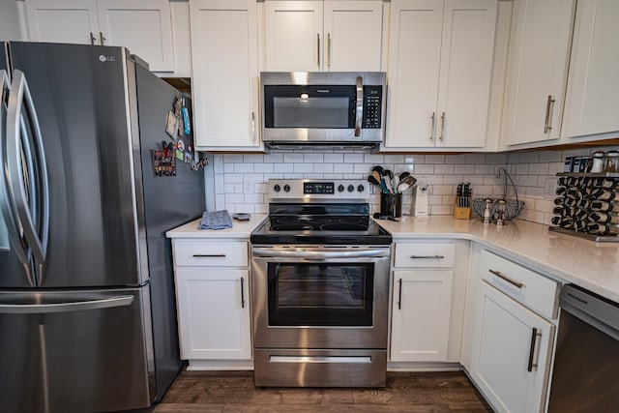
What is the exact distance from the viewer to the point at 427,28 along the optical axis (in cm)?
164

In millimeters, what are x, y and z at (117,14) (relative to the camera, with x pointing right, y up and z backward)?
(-1189, 1186, -1628)

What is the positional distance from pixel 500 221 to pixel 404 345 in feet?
3.30

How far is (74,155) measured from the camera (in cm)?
118

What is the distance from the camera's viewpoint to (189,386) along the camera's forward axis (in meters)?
1.60

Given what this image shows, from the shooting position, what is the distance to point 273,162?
6.84 feet

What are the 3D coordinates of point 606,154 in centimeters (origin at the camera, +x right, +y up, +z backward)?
(141, 25, -125)

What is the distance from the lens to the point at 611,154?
1.23 metres

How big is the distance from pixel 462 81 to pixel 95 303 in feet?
7.88

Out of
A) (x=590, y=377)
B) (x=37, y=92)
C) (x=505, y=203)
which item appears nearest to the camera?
(x=590, y=377)

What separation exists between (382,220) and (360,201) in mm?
217

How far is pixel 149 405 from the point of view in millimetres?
1359

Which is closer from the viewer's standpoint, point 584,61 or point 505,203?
point 584,61

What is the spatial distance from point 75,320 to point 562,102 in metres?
2.60

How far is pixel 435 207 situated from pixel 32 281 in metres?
2.48

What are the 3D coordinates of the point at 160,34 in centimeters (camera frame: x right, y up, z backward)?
(-94, 109, -166)

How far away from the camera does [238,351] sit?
1624 mm

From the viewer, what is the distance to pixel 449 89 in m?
1.70

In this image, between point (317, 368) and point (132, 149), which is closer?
point (132, 149)

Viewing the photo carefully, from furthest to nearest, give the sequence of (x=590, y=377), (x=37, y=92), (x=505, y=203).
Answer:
(x=505, y=203) > (x=37, y=92) > (x=590, y=377)

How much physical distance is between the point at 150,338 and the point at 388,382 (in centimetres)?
140

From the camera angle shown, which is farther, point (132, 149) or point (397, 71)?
point (397, 71)

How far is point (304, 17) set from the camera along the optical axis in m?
1.63
